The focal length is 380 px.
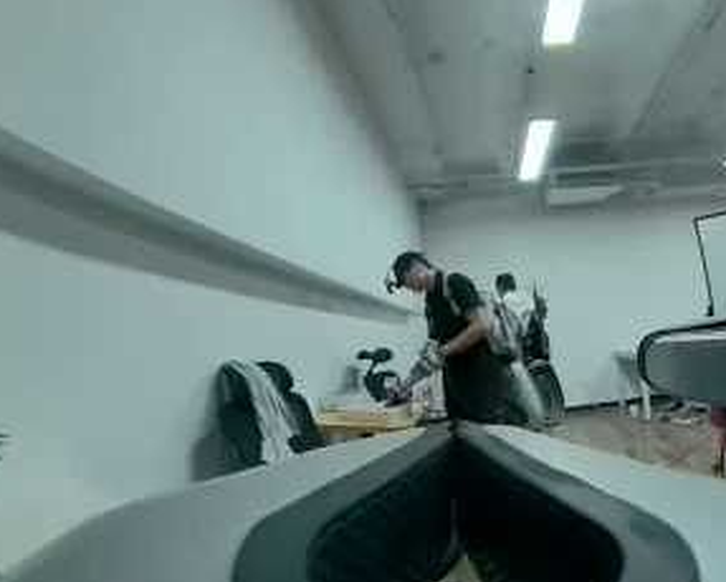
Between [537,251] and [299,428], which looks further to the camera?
[537,251]

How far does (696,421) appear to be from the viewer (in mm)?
2692

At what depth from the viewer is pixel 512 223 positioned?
14.769ft

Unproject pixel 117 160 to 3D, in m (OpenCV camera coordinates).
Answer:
(-0.629, -0.306, 0.879)

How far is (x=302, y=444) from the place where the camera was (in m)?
1.461

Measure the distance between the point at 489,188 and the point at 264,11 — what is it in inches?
144.38

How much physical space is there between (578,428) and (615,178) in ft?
9.573

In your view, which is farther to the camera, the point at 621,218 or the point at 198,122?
the point at 621,218

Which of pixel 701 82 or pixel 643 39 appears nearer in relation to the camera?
pixel 643 39

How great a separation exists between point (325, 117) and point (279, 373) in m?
1.485

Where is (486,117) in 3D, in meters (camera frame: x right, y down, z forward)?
(1.160, -1.665, 3.284)

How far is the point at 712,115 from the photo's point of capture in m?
2.777

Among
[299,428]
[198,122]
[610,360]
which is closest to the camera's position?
[198,122]

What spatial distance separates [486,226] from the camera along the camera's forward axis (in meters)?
4.601

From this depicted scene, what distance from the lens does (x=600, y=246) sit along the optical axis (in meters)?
4.112

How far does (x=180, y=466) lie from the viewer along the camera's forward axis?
122.4 centimetres

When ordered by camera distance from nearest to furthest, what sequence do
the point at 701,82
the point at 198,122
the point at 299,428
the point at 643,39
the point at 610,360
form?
the point at 198,122 → the point at 299,428 → the point at 643,39 → the point at 701,82 → the point at 610,360

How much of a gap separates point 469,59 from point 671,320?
12.581 ft

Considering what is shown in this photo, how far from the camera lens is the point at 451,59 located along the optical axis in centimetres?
259.4

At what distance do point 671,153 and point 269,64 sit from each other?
451.6 centimetres

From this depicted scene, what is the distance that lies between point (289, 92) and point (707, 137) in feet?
15.621

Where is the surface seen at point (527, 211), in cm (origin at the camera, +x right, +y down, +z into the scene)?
(207.3, -99.3, 446.2)

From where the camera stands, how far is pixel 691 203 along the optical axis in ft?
12.334
